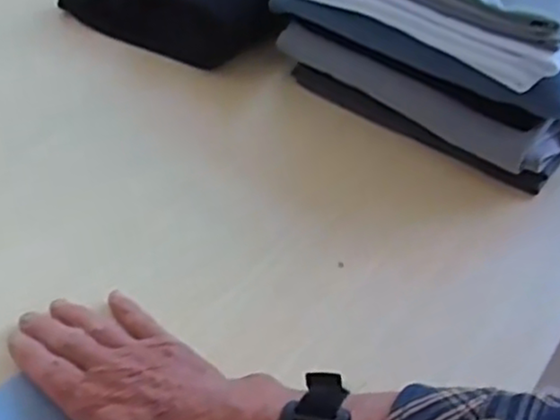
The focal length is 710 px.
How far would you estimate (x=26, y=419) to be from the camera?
0.41 m

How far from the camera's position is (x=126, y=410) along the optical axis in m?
0.39

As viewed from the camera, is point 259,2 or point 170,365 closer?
point 170,365

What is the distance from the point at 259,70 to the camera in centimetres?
68.3

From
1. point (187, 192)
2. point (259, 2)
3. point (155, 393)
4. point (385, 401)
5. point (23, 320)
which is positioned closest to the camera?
point (385, 401)

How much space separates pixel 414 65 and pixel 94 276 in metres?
0.32

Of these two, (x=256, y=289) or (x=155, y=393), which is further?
(x=256, y=289)

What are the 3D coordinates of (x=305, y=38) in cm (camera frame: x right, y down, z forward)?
(2.4, -15.9, 66.1)

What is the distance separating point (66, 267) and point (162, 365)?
0.449 feet

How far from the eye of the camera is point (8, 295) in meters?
0.49

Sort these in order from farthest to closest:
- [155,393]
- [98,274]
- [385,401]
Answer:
[98,274], [155,393], [385,401]

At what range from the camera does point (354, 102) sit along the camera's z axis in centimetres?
65.4

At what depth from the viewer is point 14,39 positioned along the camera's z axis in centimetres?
66.9

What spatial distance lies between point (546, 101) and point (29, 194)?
40.7 cm

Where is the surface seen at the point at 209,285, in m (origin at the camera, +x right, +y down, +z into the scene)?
(-0.051, 0.056, 0.520)

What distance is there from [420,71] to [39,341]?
1.220ft

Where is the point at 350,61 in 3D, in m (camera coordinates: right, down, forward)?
(0.064, -0.134, 0.645)

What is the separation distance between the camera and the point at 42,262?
512 millimetres

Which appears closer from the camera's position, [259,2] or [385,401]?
[385,401]

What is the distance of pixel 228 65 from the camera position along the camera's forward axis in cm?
67.9

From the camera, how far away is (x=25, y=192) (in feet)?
1.78

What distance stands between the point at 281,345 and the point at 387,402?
0.14 m

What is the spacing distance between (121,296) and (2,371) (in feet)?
0.29
